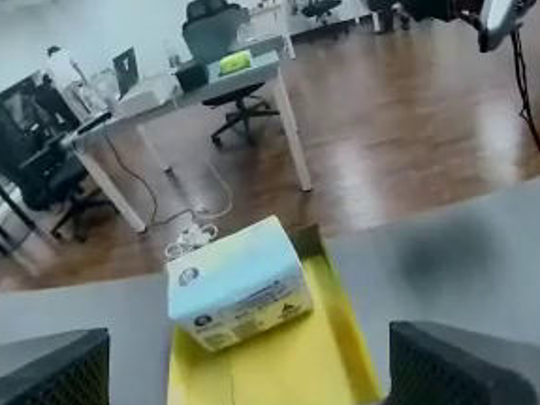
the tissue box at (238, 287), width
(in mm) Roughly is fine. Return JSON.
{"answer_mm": 127}
